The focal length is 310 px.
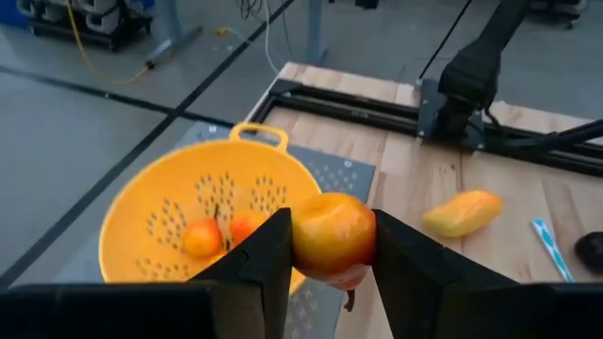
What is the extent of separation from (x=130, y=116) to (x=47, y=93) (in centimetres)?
68.7

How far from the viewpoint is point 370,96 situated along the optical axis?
2.276ft

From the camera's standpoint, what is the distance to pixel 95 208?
146.8cm

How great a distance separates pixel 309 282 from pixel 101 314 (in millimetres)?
227

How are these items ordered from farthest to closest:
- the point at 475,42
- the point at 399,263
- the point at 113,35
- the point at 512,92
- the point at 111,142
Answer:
the point at 113,35 → the point at 512,92 → the point at 111,142 → the point at 475,42 → the point at 399,263

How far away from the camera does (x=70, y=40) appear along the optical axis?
100.18 inches

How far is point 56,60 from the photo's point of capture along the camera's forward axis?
7.721ft

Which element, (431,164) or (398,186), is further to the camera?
(431,164)

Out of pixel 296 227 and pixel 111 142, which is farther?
pixel 111 142

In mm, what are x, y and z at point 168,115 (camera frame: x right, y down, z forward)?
(-875, -366, 1956)

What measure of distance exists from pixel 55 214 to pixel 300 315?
1699 mm

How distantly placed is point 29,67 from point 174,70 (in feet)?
3.548

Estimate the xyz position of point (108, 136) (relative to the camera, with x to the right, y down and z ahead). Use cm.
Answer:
(-116.9, -21.7, 181.3)

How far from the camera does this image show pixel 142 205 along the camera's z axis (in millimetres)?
233

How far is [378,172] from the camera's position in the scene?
539mm

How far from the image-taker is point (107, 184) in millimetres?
1572

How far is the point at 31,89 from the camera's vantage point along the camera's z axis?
2.090m
